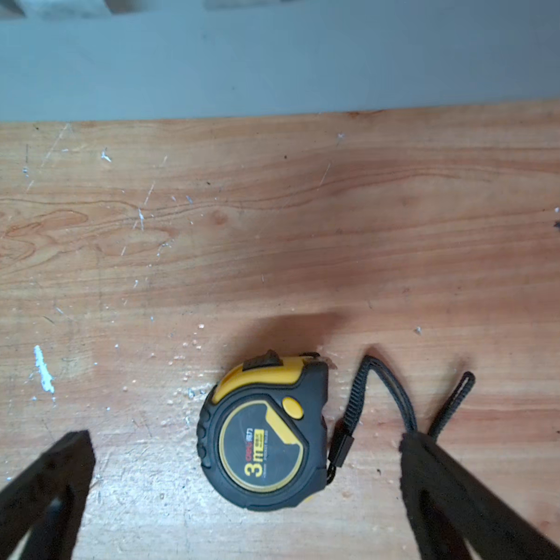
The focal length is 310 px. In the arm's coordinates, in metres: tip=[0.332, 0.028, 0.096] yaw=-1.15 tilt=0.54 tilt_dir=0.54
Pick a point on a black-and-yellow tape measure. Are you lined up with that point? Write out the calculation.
Black-and-yellow tape measure: at (266, 451)
Where the gripper would land: (260, 399)
Error right in the image ≈ 0.003 m
Error up in the image ≈ -0.022 m
Image right, in the arm's axes = (cos(yaw), sin(yaw)) = (cos(-1.15), sin(-1.15)) = (0.408, -0.913)
Image up, in the arm's axes = (-sin(yaw), cos(yaw)) = (0.913, 0.408)
Move = error right × image right + error up × image up = 0.003 × (0.408, -0.913) + (-0.022) × (0.913, 0.408) = (-0.019, -0.012) m
Target = tip + move = (0.332, 0.028) + (-0.019, -0.012) = (0.313, 0.016) m
Length of the move = √((-0.019)² + (-0.012)²) = 0.022 m
Lined up (within 0.02 m)? 0.022 ≥ 0.02, so no
